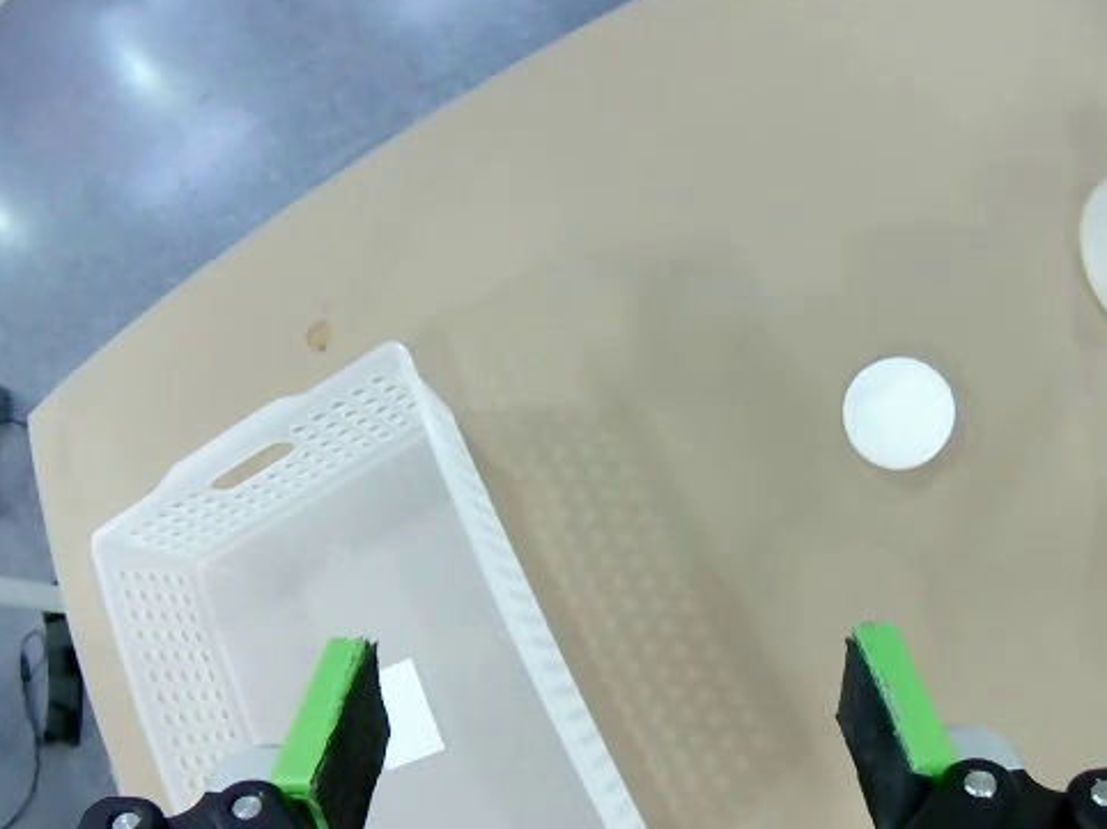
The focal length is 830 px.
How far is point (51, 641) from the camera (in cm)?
146.6
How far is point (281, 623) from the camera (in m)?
0.428
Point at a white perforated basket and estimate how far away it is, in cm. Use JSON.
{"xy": [361, 533], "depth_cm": 42.9}
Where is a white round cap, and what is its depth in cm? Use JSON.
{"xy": [899, 400], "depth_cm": 38.5}
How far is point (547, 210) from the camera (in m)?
0.458
